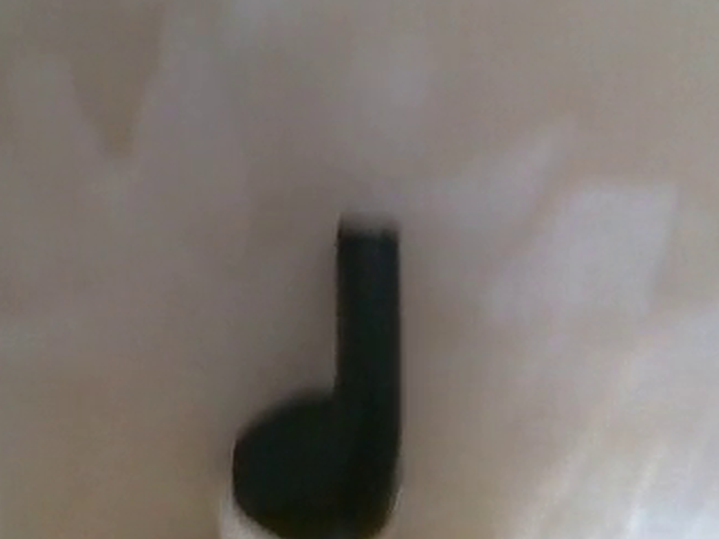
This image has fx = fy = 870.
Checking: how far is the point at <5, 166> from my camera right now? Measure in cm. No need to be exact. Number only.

8

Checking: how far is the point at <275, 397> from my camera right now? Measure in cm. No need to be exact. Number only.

9

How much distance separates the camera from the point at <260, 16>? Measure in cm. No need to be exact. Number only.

8

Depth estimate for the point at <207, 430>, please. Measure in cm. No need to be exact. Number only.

9

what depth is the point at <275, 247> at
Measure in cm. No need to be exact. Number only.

8

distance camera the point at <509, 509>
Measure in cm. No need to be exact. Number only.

9

